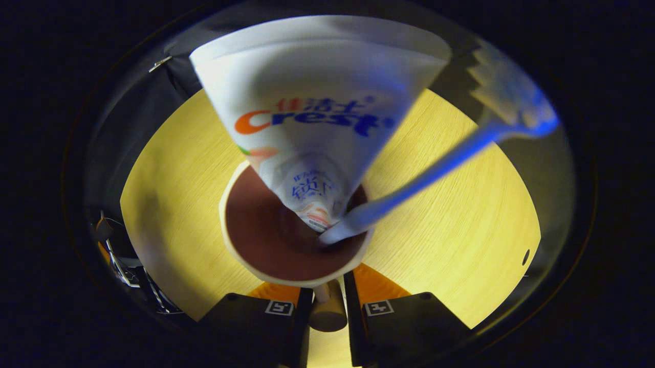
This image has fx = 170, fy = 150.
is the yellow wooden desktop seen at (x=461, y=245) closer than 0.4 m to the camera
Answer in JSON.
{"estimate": true}
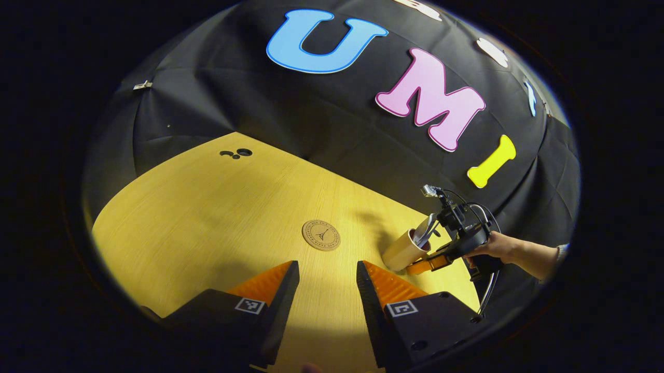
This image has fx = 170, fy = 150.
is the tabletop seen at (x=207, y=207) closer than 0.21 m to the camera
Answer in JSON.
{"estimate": false}
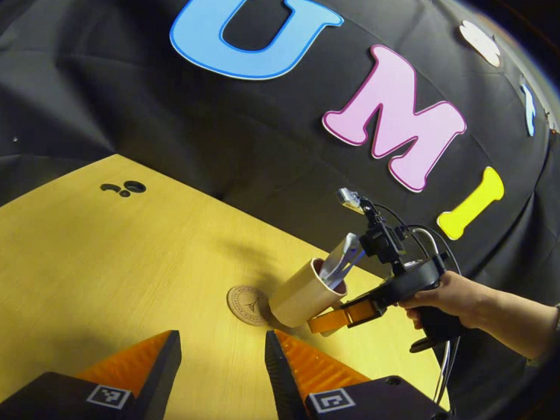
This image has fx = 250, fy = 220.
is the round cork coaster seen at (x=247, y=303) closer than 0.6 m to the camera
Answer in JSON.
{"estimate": true}
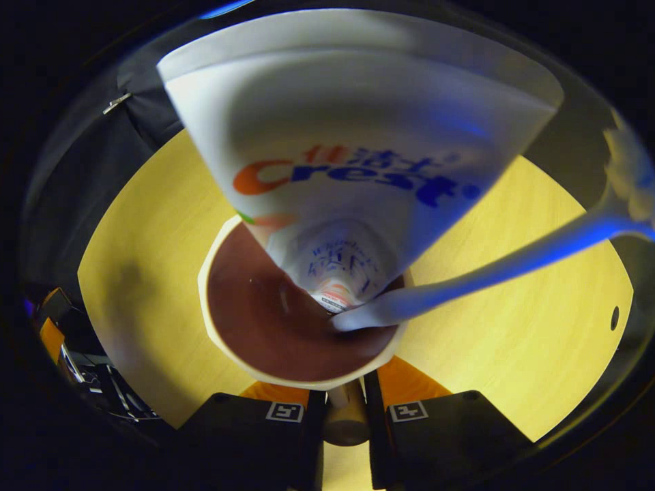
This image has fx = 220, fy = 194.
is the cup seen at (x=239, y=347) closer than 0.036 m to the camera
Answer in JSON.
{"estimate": false}
